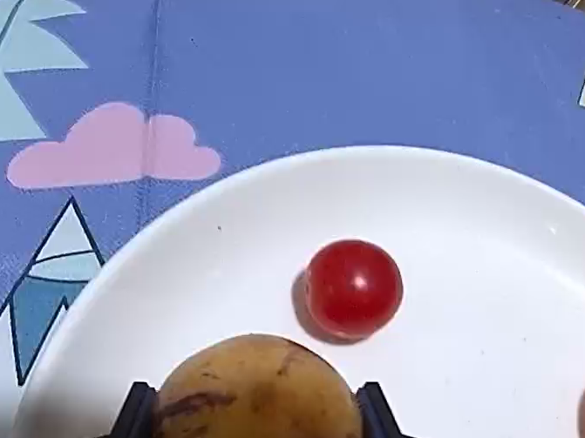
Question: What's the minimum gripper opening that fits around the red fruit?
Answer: My estimate is 3.0 cm.

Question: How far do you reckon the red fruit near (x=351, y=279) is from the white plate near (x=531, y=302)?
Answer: 8.6 cm or so.

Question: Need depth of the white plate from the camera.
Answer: Looks like 18.7 cm.

